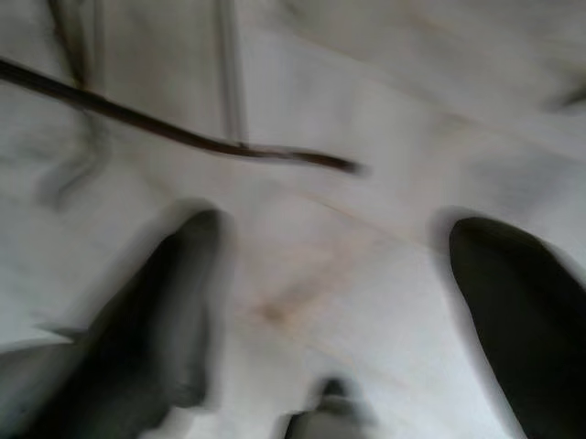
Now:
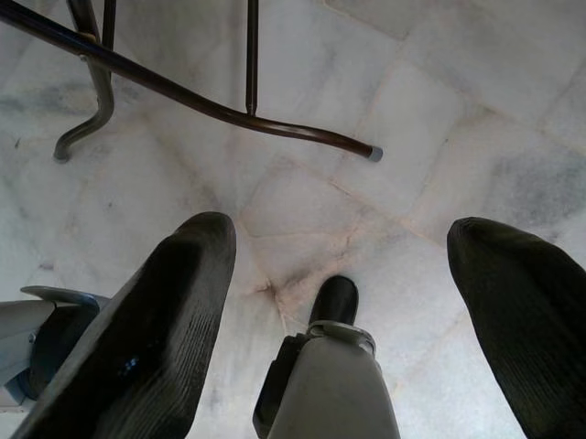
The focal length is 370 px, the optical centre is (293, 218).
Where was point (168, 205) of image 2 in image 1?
hidden
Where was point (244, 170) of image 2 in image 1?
[235, 198]
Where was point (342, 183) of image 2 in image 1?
[332, 200]
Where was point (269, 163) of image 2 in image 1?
[259, 188]
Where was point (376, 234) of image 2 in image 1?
[370, 246]
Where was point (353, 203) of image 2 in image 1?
[344, 218]
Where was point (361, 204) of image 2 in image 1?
[351, 218]
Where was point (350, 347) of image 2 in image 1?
moved
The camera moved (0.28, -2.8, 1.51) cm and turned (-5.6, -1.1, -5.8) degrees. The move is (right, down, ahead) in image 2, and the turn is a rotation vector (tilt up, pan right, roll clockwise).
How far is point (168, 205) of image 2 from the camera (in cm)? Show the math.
Match in image 1: hidden, so can't triangulate
Depth by eye ≈ 71.5 cm
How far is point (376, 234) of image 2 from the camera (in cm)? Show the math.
Match in image 1: (370, 246)
Lens distortion: small
With the camera's turn undone = (370, 246) rotated by (5.6, 1.1, 5.8) degrees = (376, 218)
Shift in y = 218 - 234 = -16 px
Pixels from centre = 218 - 218 = 0 px
Depth = (focal length * move down - pixels from centre * move ahead) / shift = (370 * (-2.8) - 0 * 1.51) / (-16) = (-1036 - 0) / (-16) = -1036 / (-16) = 64.8 cm
